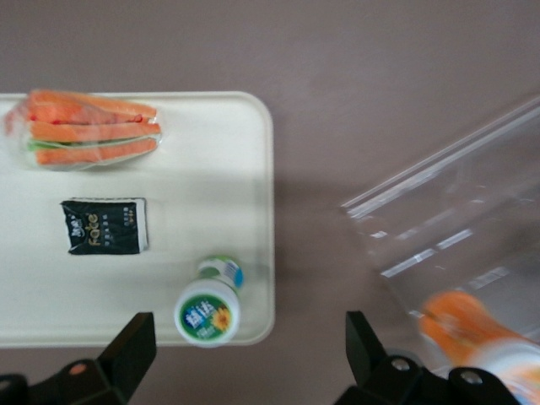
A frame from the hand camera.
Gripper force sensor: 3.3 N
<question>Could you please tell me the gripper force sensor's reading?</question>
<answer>3.3 N</answer>
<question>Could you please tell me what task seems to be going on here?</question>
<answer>The gripper seems to be moving items between the tray and the clear bin.</answer>
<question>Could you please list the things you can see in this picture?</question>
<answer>Tray, bagged carrot sticks, black packet, white-capped container, clear bin, orange item, gripper fingers</answer>
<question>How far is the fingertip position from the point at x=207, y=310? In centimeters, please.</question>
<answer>13.1</answer>
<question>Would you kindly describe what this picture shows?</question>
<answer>A cream tray holding bagged carrot sticks, a small black packet and a white-capped container sits on a greyish-brown surface, beside a clear plastic bin with an orange and white item in it and black gripper fingers at the bottom edge.</answer>
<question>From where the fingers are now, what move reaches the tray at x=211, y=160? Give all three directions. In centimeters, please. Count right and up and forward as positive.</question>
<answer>-5.4, +7.3, +18.5</answer>
